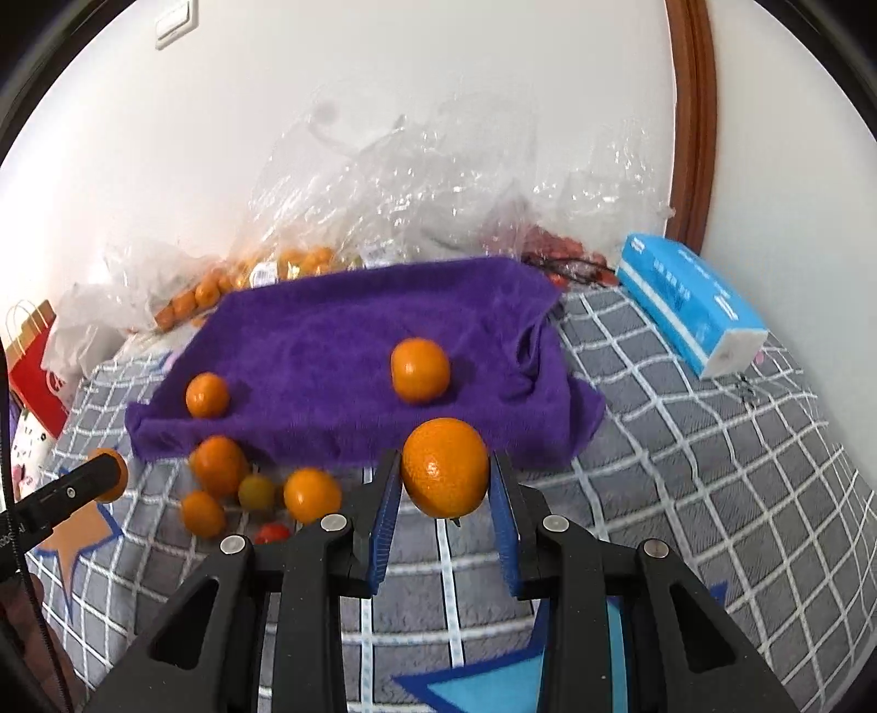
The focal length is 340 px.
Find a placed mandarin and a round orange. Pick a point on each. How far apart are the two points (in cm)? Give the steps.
Placed mandarin: pixel (418, 362), depth: about 21.4 cm
Round orange: pixel (445, 466), depth: about 10.3 cm
Offset in the image plane: about 4.0 cm
Depth offset = 21.4 - 10.3 = 11.1 cm
Straight-line distance = sqrt(offset in the image plane^2 + depth offset^2) = sqrt(4.0^2 + 11.1^2) = 11.8 cm
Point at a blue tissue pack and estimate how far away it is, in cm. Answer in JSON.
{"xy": [711, 325], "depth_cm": 19.8}
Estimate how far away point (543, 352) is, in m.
0.221
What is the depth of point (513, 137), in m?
0.257
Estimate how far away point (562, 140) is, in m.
0.377
